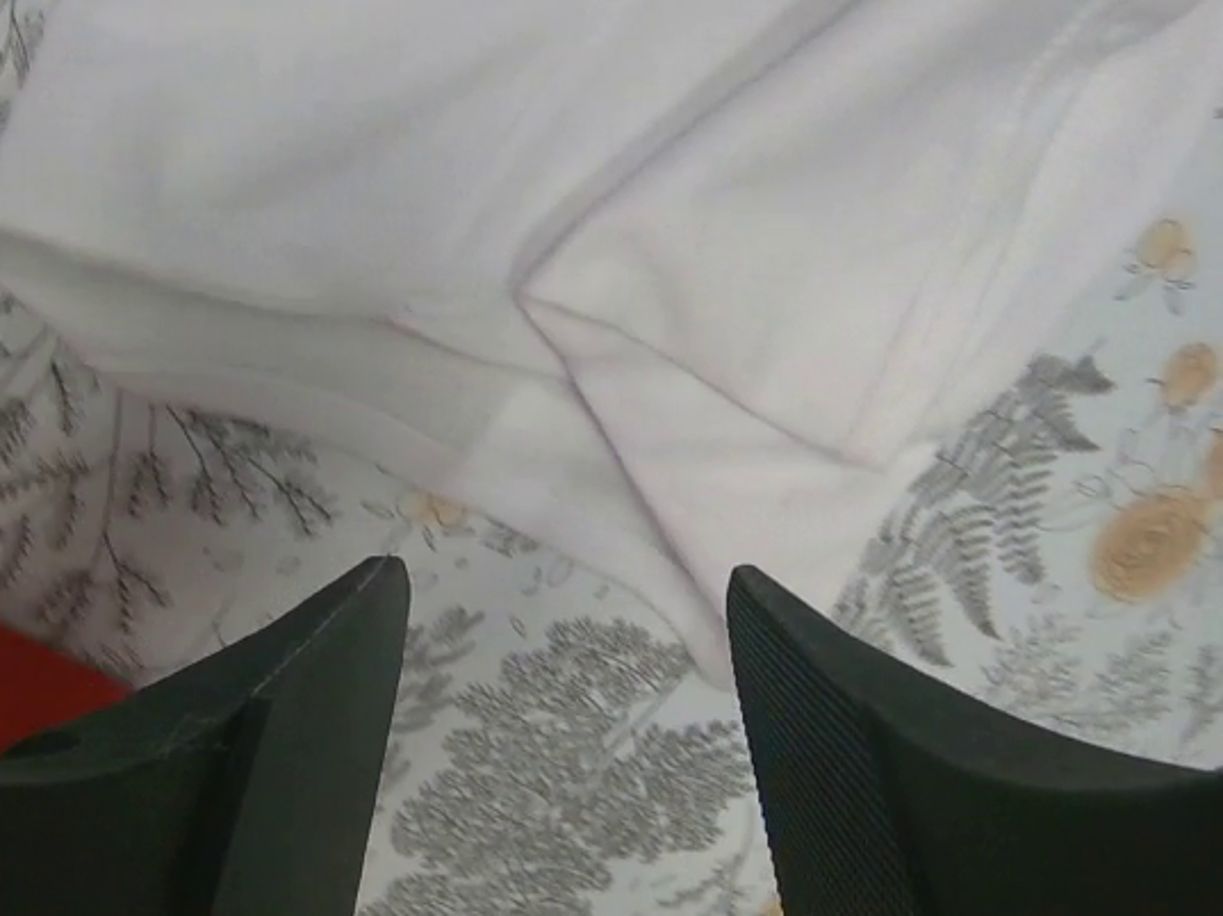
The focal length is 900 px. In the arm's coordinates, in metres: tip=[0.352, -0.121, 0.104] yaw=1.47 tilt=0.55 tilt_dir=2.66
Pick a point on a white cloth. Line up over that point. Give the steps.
White cloth: pixel (335, 174)
Spot straight below the gripper: (489, 425)
Offset right in the picture ≈ -0.032 m
Offset up in the picture ≈ 0.061 m
Picture right, in the arm's axes = (cos(yaw), sin(yaw)) = (cos(1.47), sin(1.47)) = (0.101, 0.995)
Picture up, in the arm's axes = (-sin(yaw), cos(yaw)) = (-0.995, 0.101)
Move = offset right × picture right + offset up × picture up = -0.032 × (0.101, 0.995) + 0.061 × (-0.995, 0.101) = (-0.064, -0.026) m
New position = tip + move = (0.352, -0.121) + (-0.064, -0.026) = (0.288, -0.147) m
Distance to move = √((-0.064)² + (-0.026)²) = 0.069 m
Already lined up (within 0.02 m)? 0.069 ≥ 0.02, so no
